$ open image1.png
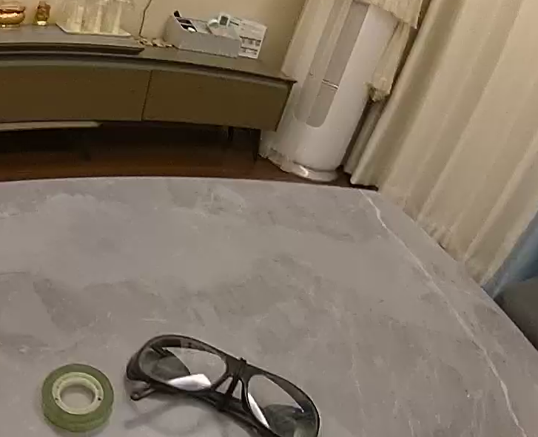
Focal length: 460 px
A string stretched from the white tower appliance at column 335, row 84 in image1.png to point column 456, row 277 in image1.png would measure 1329 mm.
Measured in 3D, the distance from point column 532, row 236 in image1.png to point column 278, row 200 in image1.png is 1316 mm.
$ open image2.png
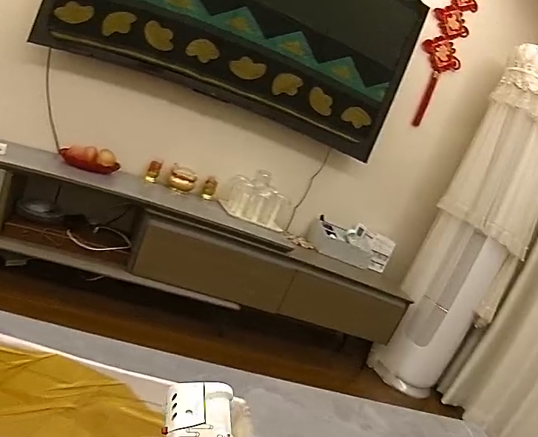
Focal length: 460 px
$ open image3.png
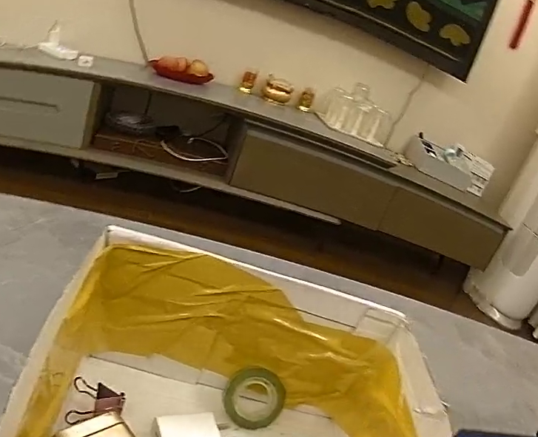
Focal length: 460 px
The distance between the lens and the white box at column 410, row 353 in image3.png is 293 mm.
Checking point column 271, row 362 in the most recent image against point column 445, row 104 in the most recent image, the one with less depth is point column 271, row 362 in the most recent image.
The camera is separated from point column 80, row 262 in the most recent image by 433 mm.
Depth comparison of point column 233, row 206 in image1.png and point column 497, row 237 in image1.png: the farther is point column 497, row 237 in image1.png.
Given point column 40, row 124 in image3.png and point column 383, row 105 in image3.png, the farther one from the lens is point column 383, row 105 in image3.png.
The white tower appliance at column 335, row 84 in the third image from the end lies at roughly 1809 mm from the camera.
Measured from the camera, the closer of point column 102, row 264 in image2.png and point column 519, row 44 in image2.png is point column 102, row 264 in image2.png.
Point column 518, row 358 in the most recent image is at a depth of 630 mm.
